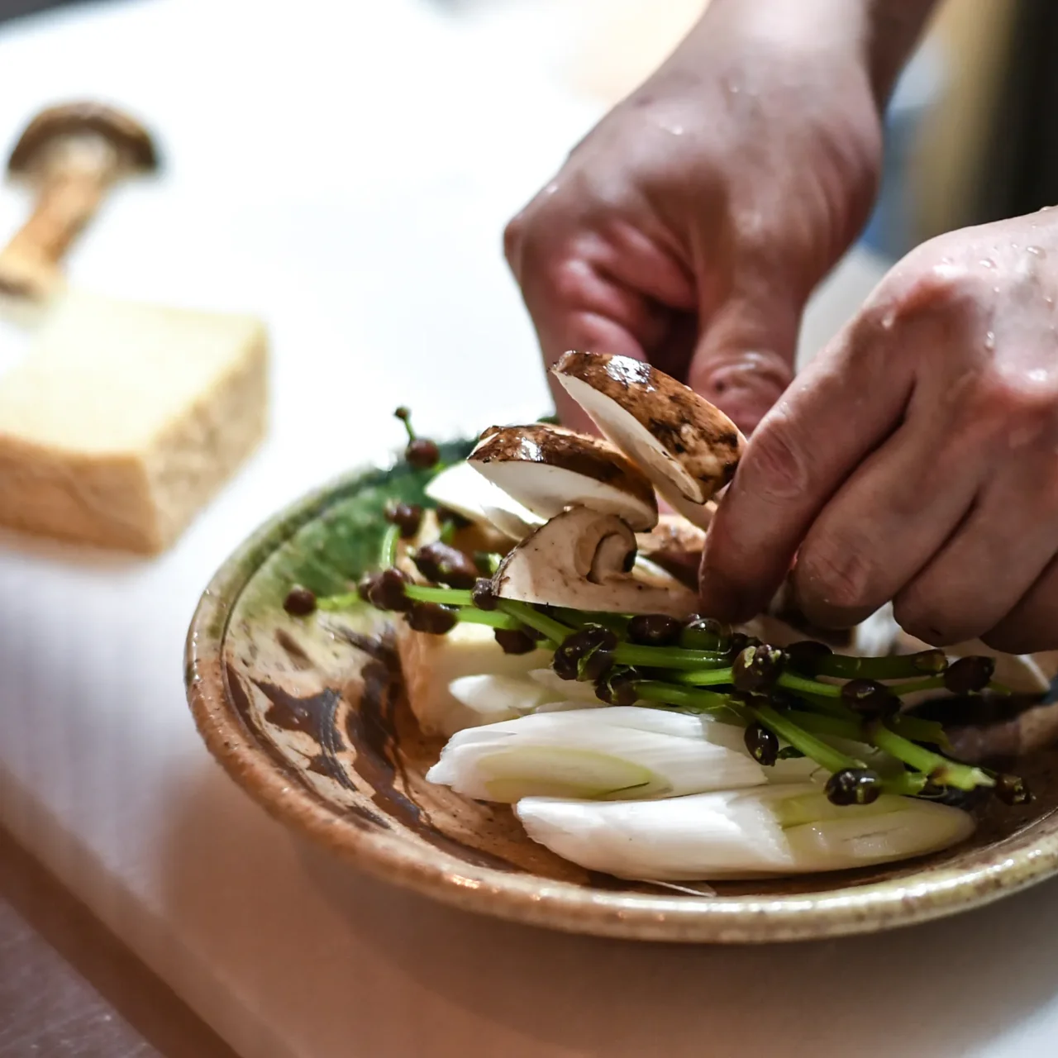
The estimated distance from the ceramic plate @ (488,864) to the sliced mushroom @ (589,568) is 77 mm.
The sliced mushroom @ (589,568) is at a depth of 485 mm.
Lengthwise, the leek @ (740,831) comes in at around 90 mm.
